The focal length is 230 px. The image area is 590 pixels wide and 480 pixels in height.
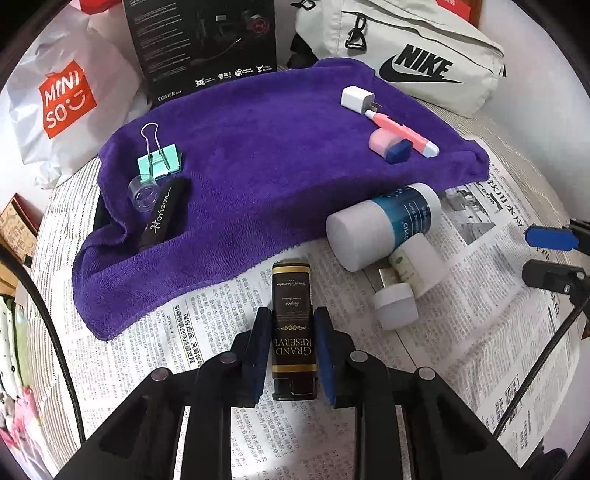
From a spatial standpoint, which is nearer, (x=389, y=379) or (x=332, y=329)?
(x=389, y=379)

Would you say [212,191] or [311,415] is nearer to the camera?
[311,415]

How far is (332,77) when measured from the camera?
228 millimetres

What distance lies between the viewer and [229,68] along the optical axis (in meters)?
0.255

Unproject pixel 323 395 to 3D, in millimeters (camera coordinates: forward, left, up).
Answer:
(105, -17, -75)

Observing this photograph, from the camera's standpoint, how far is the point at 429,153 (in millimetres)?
176

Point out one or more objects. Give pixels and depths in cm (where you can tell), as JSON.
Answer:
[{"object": "white tube", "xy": [418, 264], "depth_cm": 11.3}, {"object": "black product box", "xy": [202, 48]}, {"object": "newspaper", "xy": [207, 355]}, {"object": "green binder clip", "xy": [159, 163], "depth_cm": 16.8}, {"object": "white Nike bag", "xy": [417, 54]}, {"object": "pink pen-like stick", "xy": [404, 134], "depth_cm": 18.4}]

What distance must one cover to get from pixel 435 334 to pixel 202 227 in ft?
0.498

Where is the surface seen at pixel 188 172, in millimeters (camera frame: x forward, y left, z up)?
(174, 90, 73)

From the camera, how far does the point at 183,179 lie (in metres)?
0.161

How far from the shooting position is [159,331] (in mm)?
123

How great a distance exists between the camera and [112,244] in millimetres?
120

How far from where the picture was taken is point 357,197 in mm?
128

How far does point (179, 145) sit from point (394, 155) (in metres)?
0.208

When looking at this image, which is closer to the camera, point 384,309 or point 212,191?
point 384,309

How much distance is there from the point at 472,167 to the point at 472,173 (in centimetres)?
1.1

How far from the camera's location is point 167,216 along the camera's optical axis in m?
0.138

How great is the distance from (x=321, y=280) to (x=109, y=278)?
0.426ft
